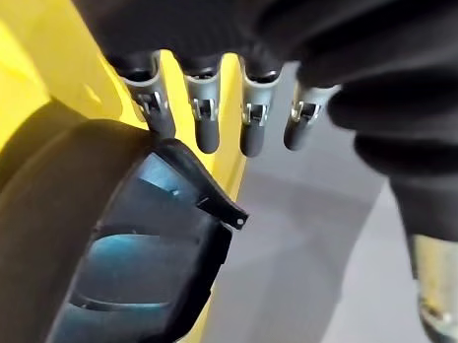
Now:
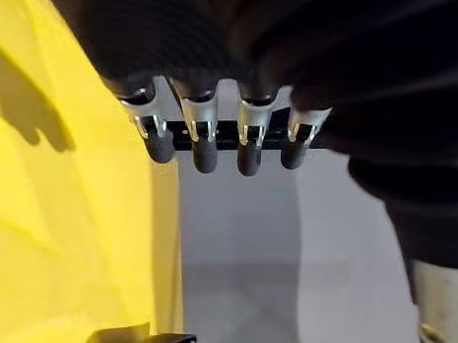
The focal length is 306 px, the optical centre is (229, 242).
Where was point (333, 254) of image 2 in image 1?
hidden
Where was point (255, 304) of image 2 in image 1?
[307, 233]
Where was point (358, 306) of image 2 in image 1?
hidden
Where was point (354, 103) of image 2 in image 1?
on the gripper
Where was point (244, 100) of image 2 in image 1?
on the gripper
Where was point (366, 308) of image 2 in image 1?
hidden
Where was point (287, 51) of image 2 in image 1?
on the gripper
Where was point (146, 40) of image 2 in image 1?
on the gripper
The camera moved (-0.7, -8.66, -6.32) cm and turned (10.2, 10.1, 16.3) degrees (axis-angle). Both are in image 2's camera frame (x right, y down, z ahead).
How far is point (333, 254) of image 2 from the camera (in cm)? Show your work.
Match in image 1: hidden, so can't triangulate
Estimated depth ≈ 80.8 cm
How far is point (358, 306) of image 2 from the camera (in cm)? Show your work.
Match in image 1: hidden, so can't triangulate
Estimated depth ≈ 81.7 cm
